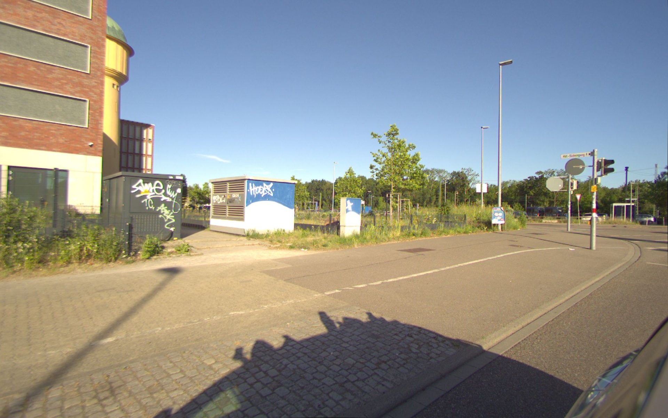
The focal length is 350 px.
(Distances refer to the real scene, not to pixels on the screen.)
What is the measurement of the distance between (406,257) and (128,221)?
6.55 metres

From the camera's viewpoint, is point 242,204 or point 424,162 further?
point 424,162

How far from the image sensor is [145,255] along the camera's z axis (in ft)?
25.3

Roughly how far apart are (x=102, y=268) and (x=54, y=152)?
54.1 ft

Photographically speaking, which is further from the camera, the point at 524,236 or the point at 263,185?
the point at 524,236

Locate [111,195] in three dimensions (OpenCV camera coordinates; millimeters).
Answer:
(-6658, -285, 10541)

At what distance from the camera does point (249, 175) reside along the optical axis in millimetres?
11502

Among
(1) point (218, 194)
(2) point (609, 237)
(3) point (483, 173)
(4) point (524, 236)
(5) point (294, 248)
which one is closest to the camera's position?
(5) point (294, 248)

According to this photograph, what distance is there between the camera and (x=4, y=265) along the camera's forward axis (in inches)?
242

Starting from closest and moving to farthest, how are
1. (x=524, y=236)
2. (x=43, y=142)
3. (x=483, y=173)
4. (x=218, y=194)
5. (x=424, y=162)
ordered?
1. (x=218, y=194)
2. (x=524, y=236)
3. (x=43, y=142)
4. (x=424, y=162)
5. (x=483, y=173)

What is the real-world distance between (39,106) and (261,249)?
17.3 m

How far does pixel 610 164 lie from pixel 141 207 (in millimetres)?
14987

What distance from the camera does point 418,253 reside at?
30.3 ft

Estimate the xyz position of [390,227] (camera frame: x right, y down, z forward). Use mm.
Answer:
(2289, 835, 13069)

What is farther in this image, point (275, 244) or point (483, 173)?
point (483, 173)

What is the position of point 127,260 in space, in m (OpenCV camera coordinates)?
(-4.32, 1.14, 7.39)

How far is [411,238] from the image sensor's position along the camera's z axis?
12.8 meters

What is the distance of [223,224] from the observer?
12653mm

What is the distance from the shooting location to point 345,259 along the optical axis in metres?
8.20

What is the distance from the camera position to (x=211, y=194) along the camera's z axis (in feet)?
43.6

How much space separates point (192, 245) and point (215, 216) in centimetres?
385

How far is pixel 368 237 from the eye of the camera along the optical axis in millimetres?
11622

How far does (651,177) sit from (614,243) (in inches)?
1572
